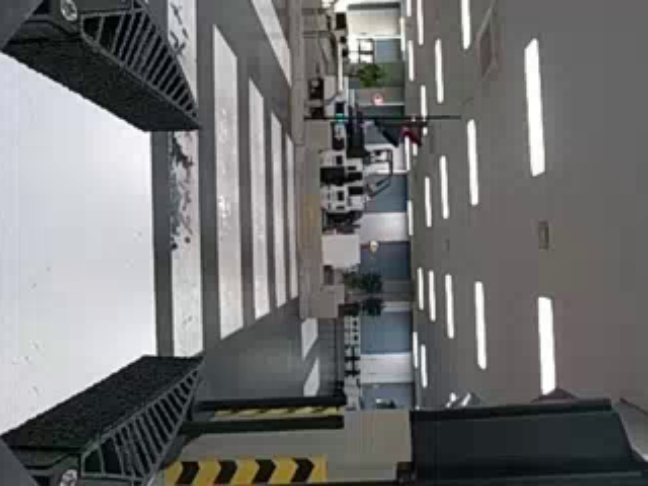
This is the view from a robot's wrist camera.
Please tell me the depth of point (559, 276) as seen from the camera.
roughly 3.62 m
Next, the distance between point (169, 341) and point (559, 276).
roughly 3.11 m
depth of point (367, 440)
roughly 2.41 m
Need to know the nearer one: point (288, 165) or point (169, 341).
point (169, 341)
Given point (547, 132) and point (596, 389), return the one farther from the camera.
point (547, 132)
